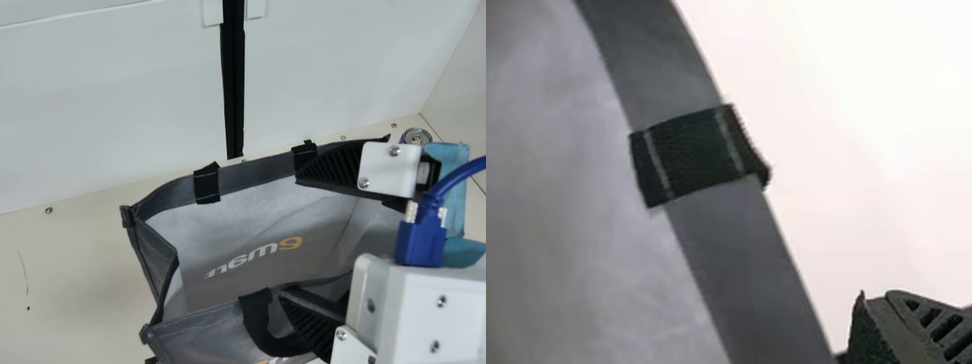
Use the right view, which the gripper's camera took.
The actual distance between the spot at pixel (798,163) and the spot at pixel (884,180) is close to 3 inches.
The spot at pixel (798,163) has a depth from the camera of 24 inches.
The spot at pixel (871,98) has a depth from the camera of 22 inches.
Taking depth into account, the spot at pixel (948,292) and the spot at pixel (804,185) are 5 inches apart.
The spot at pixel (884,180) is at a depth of 22 inches.
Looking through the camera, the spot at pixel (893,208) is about 22 inches away.
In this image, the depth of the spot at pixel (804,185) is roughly 24 inches.
